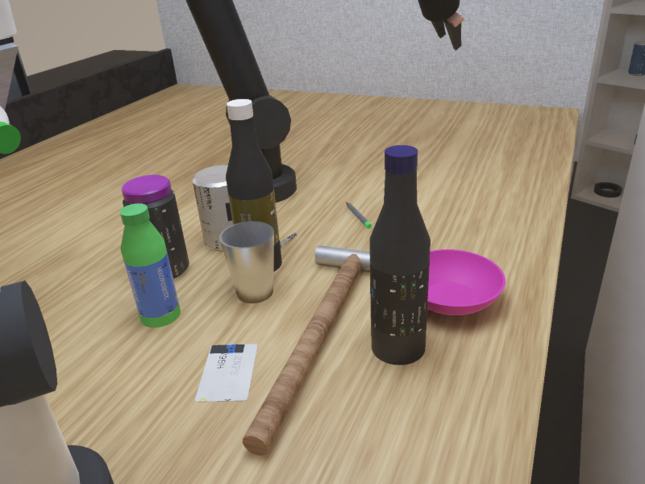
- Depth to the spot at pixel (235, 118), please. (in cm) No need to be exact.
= 66
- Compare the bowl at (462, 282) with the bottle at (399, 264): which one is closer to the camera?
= bottle
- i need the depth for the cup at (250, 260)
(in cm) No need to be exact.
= 66
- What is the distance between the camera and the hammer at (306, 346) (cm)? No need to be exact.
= 59
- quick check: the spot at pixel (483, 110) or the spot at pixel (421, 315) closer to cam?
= spot at pixel (421, 315)
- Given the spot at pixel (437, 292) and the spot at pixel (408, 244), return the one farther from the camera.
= spot at pixel (437, 292)
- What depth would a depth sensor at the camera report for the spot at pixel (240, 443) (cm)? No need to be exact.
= 51
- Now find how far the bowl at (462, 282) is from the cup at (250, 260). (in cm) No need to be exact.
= 27
